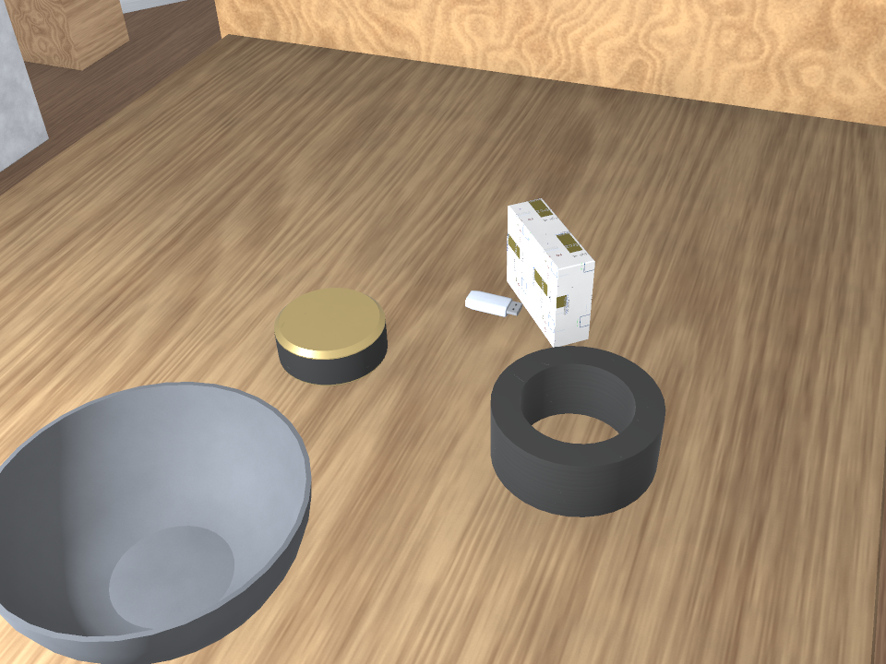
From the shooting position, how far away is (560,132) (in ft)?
3.333

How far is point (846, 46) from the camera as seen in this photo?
3.184 feet

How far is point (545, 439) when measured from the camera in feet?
1.979

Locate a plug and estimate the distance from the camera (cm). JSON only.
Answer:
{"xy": [492, 303], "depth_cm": 77.5}

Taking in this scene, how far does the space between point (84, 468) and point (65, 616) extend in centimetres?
9.6

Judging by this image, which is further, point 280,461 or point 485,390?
point 485,390

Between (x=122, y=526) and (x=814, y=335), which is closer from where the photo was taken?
(x=122, y=526)

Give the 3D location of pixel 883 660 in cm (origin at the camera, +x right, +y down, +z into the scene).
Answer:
(62.9, 47.0, 136.1)

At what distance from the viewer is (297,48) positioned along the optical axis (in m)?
1.208

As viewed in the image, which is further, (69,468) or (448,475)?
(448,475)

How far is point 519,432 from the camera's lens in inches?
23.95

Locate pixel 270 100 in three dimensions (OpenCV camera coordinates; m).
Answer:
(-0.198, -0.267, 1.097)

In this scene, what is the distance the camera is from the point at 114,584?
1.907 feet

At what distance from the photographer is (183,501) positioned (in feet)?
2.044

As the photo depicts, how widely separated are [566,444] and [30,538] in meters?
0.329

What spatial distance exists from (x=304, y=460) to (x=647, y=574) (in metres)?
0.219

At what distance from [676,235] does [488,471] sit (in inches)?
13.07

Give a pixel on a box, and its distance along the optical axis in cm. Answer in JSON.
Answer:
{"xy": [549, 272], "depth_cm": 71.3}

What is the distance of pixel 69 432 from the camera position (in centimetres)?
59.4
